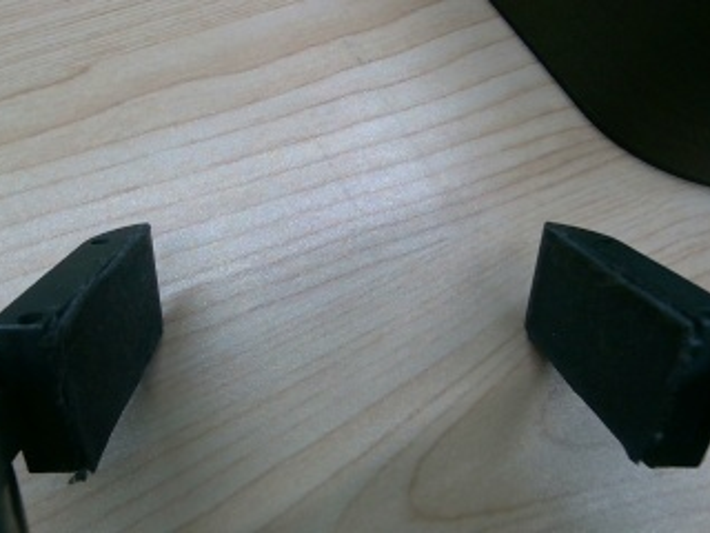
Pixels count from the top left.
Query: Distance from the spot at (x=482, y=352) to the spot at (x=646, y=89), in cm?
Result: 7.1 centimeters
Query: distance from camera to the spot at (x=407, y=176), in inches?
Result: 4.7 inches
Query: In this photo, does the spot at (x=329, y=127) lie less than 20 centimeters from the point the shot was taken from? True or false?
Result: true
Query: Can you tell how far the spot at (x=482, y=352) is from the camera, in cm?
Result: 10.2 centimeters
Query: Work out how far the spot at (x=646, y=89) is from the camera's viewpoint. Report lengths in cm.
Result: 11.4 centimeters
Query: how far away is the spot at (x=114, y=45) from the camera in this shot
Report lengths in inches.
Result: 5.1 inches
